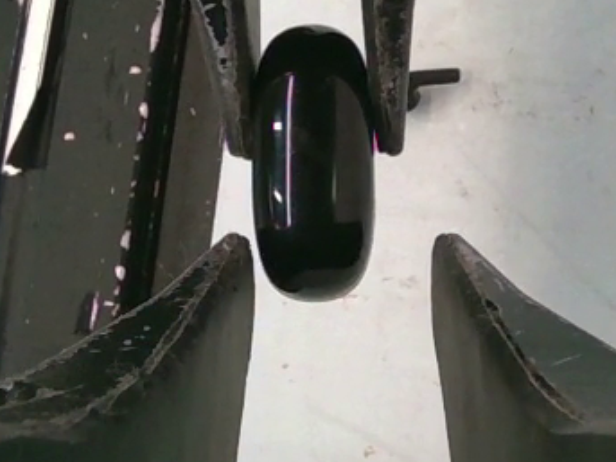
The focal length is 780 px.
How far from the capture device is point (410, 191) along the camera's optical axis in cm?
30.5

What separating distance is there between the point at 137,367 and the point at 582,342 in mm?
52

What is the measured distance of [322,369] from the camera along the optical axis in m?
0.306

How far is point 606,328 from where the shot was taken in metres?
0.290

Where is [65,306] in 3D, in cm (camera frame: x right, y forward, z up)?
(-9.7, 32.0, -3.0)

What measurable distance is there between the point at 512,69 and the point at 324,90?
18.4 cm

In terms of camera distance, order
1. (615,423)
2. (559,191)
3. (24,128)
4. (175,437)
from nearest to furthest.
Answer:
(615,423)
(175,437)
(559,191)
(24,128)

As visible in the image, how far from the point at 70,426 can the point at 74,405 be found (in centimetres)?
1.3

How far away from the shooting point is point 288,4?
12.51 inches

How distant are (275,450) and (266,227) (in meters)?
0.185

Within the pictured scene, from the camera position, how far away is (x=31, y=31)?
329mm

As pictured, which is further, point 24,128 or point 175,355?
point 24,128

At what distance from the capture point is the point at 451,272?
0.404ft

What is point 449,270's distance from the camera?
0.123m

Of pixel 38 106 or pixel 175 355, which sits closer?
pixel 175 355

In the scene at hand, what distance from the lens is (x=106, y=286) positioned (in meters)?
0.318

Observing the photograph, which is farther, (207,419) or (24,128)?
(24,128)

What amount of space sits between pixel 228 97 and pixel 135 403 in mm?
80

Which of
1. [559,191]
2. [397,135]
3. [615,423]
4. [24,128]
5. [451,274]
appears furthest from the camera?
[24,128]

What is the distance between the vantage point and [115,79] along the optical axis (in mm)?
324

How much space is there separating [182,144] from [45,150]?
58 mm

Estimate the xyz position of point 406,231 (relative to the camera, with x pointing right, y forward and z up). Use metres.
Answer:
(0.039, 0.304, 0.001)

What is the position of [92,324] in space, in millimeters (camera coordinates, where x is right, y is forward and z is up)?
(-86, 318, -37)
